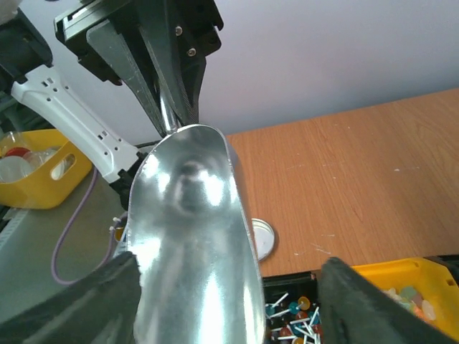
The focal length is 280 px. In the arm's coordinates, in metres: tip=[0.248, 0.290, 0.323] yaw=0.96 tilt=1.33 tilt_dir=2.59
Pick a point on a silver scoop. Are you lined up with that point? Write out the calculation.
Silver scoop: pixel (187, 229)
Spot straight below the gripper: below the picture
Offset right in the picture ≈ -0.027 m
Offset up in the picture ≈ 0.036 m
Picture right, in the arm's axes = (cos(yaw), sin(yaw)) = (cos(0.96), sin(0.96)) = (0.574, 0.819)
Picture up, in the arm's axes = (-sin(yaw), cos(yaw)) = (-0.819, 0.574)
Move = offset right × picture right + offset up × picture up = -0.027 × (0.574, 0.819) + 0.036 × (-0.819, 0.574) = (-0.045, -0.001) m
Goal = tip + move = (0.248, 0.290) + (-0.045, -0.001) = (0.203, 0.289) m
Distance to move = √((-0.045)² + (-0.001)²) = 0.045 m
Lined up (within 0.02 m)? 0.045 ≥ 0.02, so no
